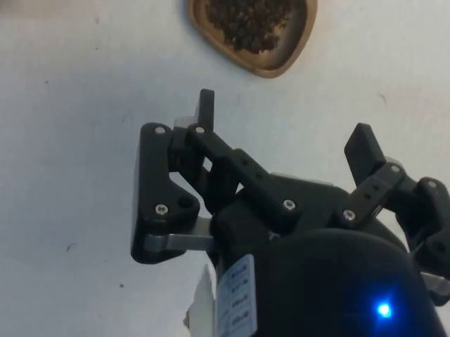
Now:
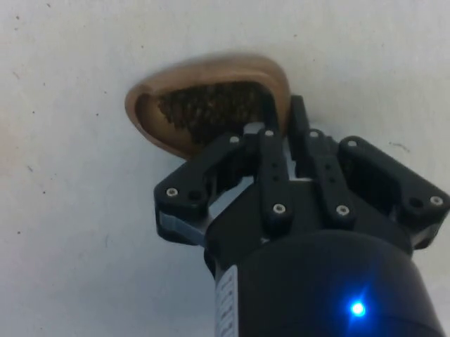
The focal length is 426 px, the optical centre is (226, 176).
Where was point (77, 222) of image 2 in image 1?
[111, 88]
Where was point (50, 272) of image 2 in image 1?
[53, 133]
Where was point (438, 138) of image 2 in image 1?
[421, 95]
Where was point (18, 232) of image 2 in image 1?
[44, 81]
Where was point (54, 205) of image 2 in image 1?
[98, 63]
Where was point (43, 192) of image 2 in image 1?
[95, 47]
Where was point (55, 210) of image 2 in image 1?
[95, 69]
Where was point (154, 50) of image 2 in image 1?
out of view
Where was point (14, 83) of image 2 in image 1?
out of view
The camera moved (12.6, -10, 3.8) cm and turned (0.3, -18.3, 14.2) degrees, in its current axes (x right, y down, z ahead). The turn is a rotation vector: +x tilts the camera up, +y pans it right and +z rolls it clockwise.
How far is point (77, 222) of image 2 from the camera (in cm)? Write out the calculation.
Match in image 1: (111, 88)
Lens distortion: small
With the camera's turn undone = (111, 88) rotated by (-0.3, 18.3, -14.2) degrees = (232, 107)
Disparity in x = 232 - 77 = 155 px
Pixels from centre = 232 - 226 = 6 px
Depth = (focal length * move right - pixels from centre * move ahead) / disparity = (426 * 12.6 - 6 * 3.8) / 155 = (5367.6 - 22.8) / 155 = 5344.8 / 155 = 34.5 cm
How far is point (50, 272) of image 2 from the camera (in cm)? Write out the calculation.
Match in image 1: (53, 133)
Lens distortion: small
With the camera's turn undone = (53, 133) rotated by (-0.3, 18.3, -14.2) degrees = (192, 163)
Disparity in x = 192 - 50 = 142 px
Pixels from centre = 192 - 226 = -34 px
Depth = (focal length * move right - pixels from centre * move ahead) / disparity = (426 * 12.6 - (-34) * 3.8) / 142 = (5367.6 - (-129.2)) / 142 = 5496.8 / 142 = 38.7 cm
